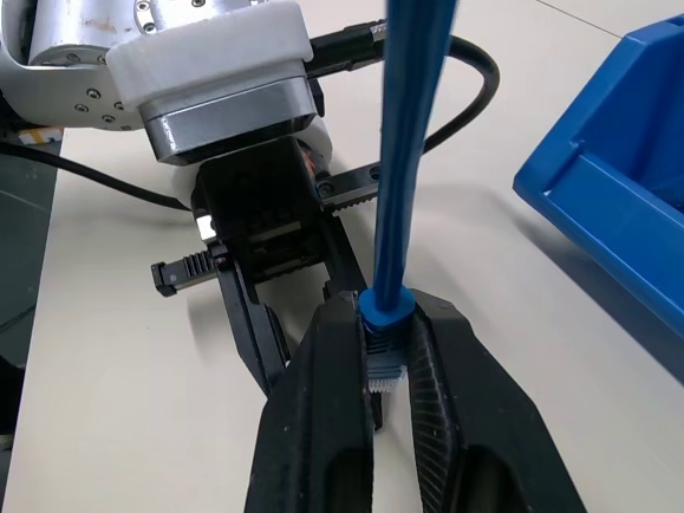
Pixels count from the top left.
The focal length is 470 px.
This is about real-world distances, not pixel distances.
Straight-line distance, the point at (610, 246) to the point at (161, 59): 147 mm.
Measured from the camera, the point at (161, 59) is 109 mm away.
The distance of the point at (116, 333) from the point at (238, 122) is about 132 mm.
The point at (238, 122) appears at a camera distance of 116 mm.
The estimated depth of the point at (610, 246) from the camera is 158 mm.
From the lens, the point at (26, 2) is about 170 mm away.
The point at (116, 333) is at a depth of 203 mm.
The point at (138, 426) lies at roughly 173 mm from the camera.
